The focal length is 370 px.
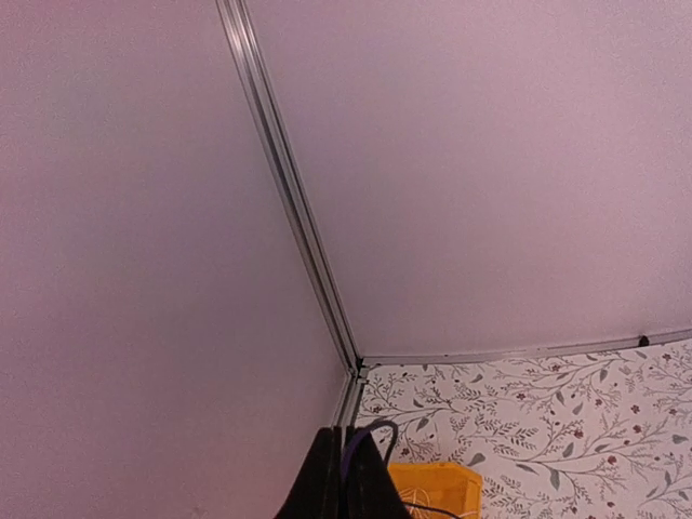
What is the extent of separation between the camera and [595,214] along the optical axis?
0.479m

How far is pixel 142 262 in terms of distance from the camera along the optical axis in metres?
0.316

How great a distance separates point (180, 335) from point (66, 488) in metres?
0.195

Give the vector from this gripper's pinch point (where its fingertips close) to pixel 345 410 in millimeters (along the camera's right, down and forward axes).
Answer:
(5, 251, 580)

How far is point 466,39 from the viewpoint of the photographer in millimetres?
407

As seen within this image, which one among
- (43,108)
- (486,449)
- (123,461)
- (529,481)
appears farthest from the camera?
(486,449)

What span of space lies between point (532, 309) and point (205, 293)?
54.1 centimetres

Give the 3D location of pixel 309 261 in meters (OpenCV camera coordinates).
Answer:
(-0.057, 0.012, 0.639)

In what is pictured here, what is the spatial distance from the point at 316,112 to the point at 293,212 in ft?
0.543

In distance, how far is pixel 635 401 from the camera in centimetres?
45.5

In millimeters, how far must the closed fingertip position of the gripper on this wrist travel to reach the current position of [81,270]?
269

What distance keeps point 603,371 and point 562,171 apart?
373 millimetres

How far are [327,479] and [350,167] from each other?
0.516 m

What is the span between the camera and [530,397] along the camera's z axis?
0.552 m

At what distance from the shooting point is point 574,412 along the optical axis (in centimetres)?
49.2

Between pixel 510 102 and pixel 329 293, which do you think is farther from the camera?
pixel 329 293

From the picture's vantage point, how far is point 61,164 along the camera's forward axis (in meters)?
0.232

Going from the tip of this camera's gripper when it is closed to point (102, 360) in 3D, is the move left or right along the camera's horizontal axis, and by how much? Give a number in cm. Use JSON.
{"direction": "left", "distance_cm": 20.5}

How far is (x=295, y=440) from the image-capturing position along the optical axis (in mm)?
546

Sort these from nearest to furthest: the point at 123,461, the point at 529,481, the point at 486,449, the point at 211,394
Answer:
1. the point at 123,461
2. the point at 211,394
3. the point at 529,481
4. the point at 486,449

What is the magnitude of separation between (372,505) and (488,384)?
2.081 ft

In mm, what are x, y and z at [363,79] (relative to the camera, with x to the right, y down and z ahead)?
(29, -243, 473)

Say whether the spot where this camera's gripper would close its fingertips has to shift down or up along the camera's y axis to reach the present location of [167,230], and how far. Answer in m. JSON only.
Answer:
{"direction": "up", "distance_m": 0.076}

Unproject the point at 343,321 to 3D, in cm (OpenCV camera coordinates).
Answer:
(0.1, 13.2, 71.8)

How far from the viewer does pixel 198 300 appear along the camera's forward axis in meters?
0.385

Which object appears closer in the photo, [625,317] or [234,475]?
[234,475]

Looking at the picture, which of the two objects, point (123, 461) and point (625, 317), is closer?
point (123, 461)
